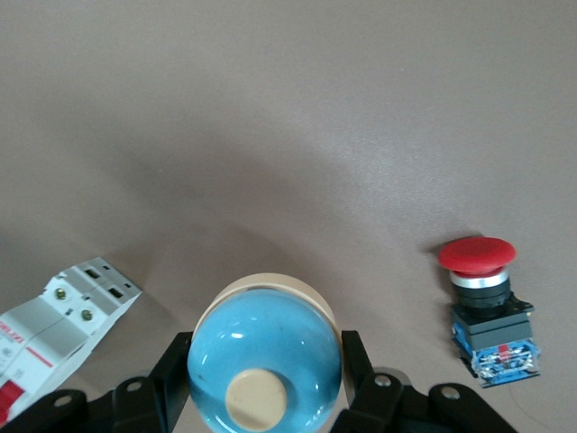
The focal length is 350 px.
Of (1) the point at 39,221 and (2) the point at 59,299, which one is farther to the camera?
(1) the point at 39,221

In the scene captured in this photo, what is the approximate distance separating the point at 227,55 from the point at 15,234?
174 millimetres

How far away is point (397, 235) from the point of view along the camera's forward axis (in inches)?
8.15

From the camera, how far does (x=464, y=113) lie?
0.196 meters

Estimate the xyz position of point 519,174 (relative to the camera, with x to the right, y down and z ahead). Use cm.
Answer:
(13.1, -2.5, 19.8)

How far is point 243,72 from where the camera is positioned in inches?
7.83

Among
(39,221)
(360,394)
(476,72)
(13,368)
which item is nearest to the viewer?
(360,394)

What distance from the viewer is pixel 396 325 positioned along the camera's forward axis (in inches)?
8.44

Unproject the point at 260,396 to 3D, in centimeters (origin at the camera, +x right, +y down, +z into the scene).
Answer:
(-1.0, 5.7, 11.0)

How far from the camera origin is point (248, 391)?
110 mm

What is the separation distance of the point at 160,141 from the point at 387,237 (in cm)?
14.6

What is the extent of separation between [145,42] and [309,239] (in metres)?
0.149

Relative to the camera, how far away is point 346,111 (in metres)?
0.199

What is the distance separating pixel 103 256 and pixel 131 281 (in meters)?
0.023

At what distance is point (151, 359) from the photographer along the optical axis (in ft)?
0.743

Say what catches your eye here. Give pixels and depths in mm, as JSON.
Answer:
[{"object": "blue dome", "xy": [264, 362], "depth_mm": 114}, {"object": "breaker", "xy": [64, 311], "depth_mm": 179}, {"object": "red button", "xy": [481, 288], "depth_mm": 180}]

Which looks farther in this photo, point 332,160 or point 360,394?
point 332,160

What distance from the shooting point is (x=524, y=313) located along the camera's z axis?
0.596 ft
